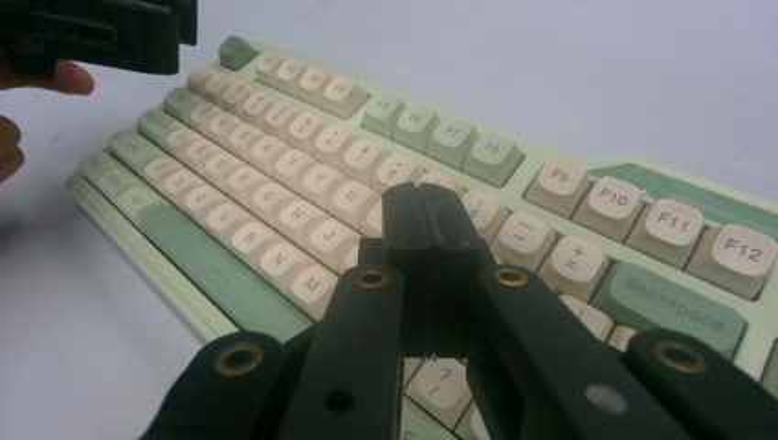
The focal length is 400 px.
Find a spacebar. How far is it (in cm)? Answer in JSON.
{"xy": [246, 297], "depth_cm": 14.8}
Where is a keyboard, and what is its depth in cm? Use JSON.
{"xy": [230, 189], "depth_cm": 18.3}
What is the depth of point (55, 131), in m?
0.29
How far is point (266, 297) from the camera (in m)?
0.15
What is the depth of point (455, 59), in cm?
26.1
